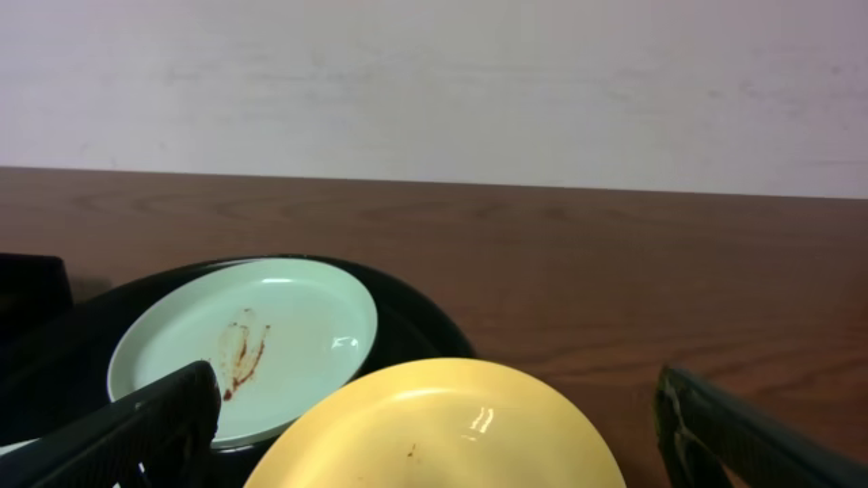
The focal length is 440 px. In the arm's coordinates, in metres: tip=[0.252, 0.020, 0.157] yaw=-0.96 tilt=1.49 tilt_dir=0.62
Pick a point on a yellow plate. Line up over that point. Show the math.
Yellow plate: at (441, 422)
Going straight down, the gripper lands: below the image
Gap right in the image ≈ 0.000 m
Gap up in the image ≈ 0.108 m
Image right, in the arm's axes = (cos(yaw), sin(yaw)) = (cos(-0.96), sin(-0.96)) = (0.574, -0.819)
Image up, in the arm's axes = (-sin(yaw), cos(yaw)) = (0.819, 0.574)
Move = gap right × image right + gap up × image up = 0.000 × (0.574, -0.819) + 0.108 × (0.819, 0.574) = (0.088, 0.062) m
Goal = tip + move = (0.252, 0.020) + (0.088, 0.062) = (0.340, 0.082) m
Distance to move = √(0.088² + 0.062²) = 0.108 m
Lined up before the move (within 0.02 m)? 0.108 ≥ 0.02, so no
